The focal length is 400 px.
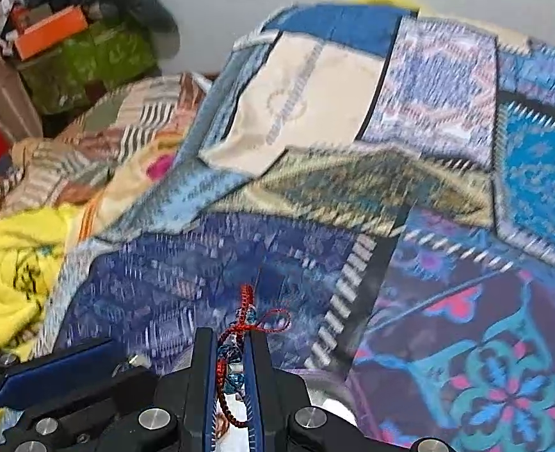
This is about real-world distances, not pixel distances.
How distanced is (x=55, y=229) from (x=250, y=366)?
1.442 feet

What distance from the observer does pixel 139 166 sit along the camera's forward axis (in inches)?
21.71

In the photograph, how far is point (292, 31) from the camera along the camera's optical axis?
0.57 meters

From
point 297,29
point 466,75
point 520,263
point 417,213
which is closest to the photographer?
point 520,263

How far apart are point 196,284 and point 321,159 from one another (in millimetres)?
228

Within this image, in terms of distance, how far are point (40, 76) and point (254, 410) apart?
170.3 cm

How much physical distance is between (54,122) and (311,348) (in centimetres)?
175.1

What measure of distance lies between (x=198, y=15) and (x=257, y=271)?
59.25 inches

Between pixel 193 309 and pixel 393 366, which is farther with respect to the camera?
pixel 193 309

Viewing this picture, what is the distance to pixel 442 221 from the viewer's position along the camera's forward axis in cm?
27.2

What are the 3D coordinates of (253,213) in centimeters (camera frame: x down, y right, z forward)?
(-0.9, -1.8, 29.1)

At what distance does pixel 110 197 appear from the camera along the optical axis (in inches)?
19.03

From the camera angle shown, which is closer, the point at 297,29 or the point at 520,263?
the point at 520,263

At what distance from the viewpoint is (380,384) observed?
19.2 cm

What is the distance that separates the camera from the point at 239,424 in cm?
17.1

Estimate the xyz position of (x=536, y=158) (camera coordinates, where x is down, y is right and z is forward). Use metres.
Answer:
(-0.085, 0.325, 0.411)

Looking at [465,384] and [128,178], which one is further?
[128,178]

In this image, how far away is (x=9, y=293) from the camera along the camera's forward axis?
38.5cm

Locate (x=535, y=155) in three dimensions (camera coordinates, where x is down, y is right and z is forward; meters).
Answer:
(-0.090, 0.326, 0.413)

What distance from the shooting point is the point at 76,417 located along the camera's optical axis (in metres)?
0.10

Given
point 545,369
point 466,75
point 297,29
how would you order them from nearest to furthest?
point 545,369 < point 466,75 < point 297,29

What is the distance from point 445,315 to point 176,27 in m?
1.66

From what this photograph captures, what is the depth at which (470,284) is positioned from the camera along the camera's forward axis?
0.22m
